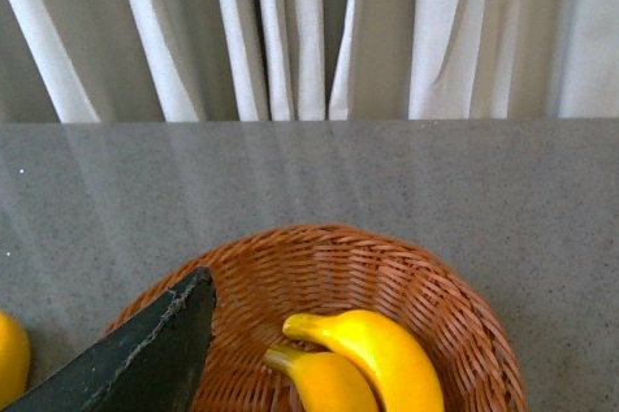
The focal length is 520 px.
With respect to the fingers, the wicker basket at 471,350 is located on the right.
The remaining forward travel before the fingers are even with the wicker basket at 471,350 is 5.2 inches.
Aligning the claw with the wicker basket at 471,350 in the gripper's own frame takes 1.6 inches to the right and 6.8 inches down.
